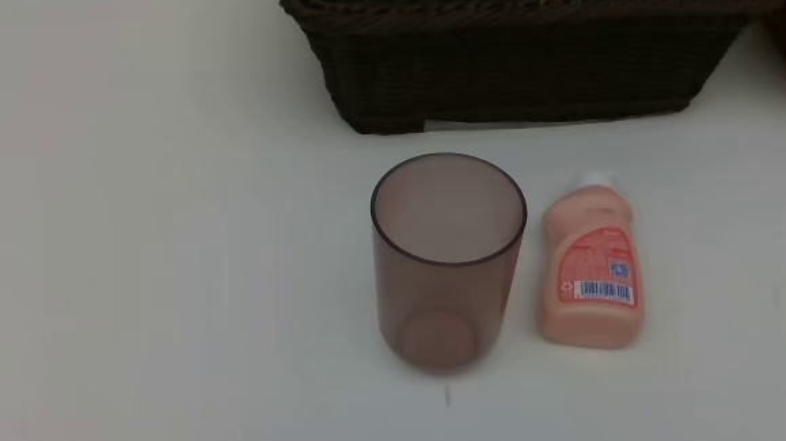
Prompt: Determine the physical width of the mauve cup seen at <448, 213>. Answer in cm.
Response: 6.2 cm

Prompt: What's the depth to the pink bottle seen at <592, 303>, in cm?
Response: 41.6 cm

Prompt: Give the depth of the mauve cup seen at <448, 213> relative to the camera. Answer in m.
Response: 0.376 m

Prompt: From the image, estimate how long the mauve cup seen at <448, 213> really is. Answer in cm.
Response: 10.9 cm

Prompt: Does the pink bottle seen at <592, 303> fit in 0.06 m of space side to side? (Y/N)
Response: Y

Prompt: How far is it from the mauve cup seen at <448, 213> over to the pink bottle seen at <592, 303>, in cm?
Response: 9.2 cm

